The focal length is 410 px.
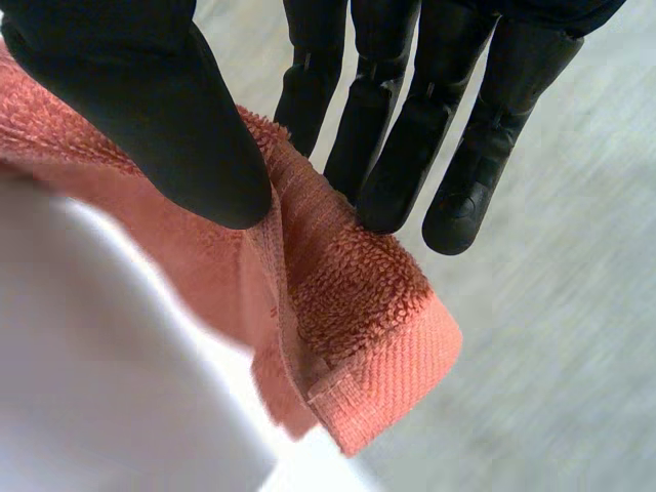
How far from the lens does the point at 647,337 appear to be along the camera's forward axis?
0.50 meters

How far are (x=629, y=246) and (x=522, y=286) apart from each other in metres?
0.14

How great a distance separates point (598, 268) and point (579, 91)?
25.2 centimetres

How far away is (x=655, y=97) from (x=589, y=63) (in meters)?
0.10

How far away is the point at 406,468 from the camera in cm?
55.1

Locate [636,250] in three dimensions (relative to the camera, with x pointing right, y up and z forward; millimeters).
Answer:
(402, -10, 516)

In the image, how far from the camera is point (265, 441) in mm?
482

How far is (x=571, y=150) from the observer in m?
0.56

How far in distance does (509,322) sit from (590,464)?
0.19 metres

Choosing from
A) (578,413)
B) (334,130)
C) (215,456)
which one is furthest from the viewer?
(334,130)

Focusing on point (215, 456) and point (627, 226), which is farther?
point (627, 226)

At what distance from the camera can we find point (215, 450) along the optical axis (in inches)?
16.17

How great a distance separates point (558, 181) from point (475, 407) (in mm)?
330

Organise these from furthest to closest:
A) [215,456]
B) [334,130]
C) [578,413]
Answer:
1. [334,130]
2. [578,413]
3. [215,456]

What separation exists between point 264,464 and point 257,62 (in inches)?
25.66

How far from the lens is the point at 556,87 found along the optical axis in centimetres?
58.0

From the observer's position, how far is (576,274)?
53.2cm

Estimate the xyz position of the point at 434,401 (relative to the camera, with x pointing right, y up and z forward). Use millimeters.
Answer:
(151, -219, 556)

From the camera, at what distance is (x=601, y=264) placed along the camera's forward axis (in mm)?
525

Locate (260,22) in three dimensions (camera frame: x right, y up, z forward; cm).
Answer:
(-11.9, 41.5, 75.4)

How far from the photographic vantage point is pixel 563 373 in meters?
0.52

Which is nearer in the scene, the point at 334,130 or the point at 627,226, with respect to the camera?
the point at 627,226
